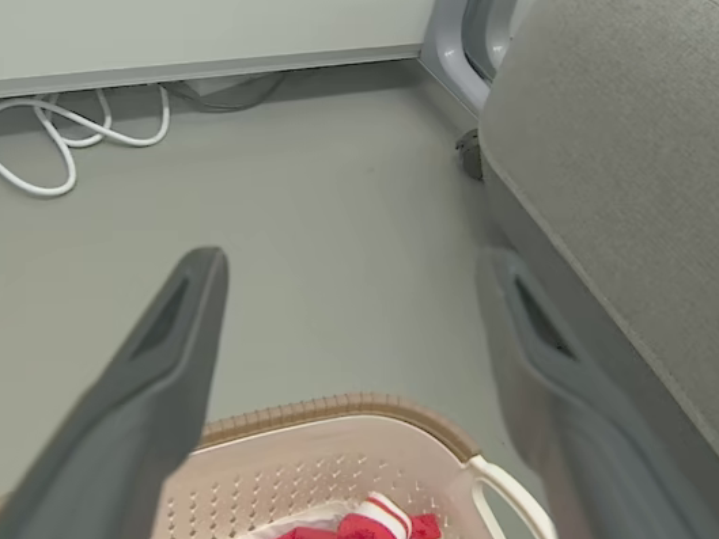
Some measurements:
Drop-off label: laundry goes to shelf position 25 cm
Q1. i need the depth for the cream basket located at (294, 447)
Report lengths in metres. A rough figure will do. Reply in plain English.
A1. Around 0.38 m.

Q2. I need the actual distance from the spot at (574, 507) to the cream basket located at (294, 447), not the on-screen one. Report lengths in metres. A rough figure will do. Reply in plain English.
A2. About 0.33 m, straight-line.

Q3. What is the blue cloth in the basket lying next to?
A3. The cloth in the basket is not blue; it is red with some white.

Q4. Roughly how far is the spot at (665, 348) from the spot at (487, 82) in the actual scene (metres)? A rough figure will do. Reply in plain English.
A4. About 0.49 m apart.

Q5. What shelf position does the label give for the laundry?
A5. The label gives a shelf position of 25 cm.

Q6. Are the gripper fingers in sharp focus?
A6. No, the gripper fingers look blurry.

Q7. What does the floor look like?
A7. It is a plain, smooth grey floor.

